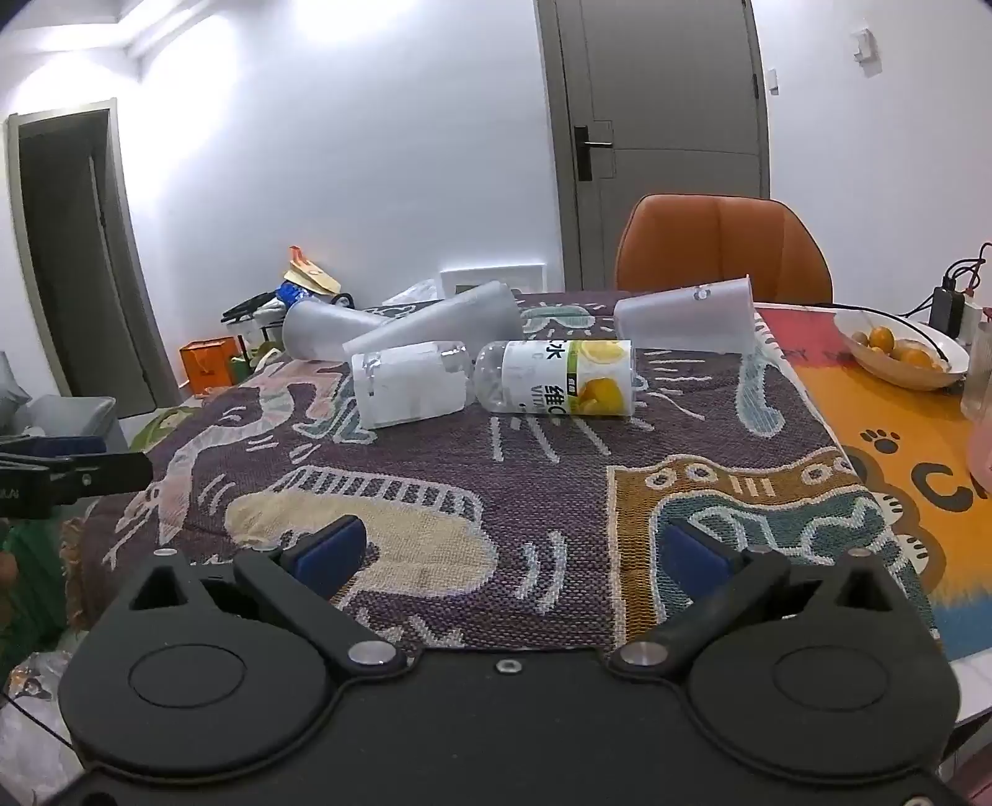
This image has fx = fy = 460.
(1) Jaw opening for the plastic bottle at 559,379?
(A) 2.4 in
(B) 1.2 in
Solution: A
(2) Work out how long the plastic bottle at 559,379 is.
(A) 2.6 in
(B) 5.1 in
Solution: B
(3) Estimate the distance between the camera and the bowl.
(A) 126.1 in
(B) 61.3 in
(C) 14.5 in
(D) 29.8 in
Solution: C
